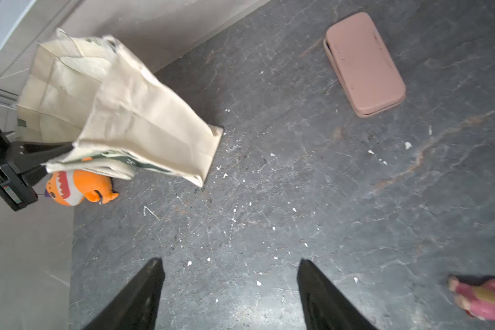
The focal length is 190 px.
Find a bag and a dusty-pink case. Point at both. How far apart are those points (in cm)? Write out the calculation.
Bag: at (106, 93), depth ≈ 24.3 cm
Dusty-pink case: at (361, 61), depth ≈ 32.3 cm
Gap across the image ≈ 37.9 cm
Depth gap = 32.3 − 24.3 = 8.0 cm
Straight-line distance = √(gap across the image² + depth gap²) = √(37.9² + 8.0²) = 38.7 cm
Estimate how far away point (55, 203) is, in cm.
67.7
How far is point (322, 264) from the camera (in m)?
0.318
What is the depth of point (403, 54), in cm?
32.3
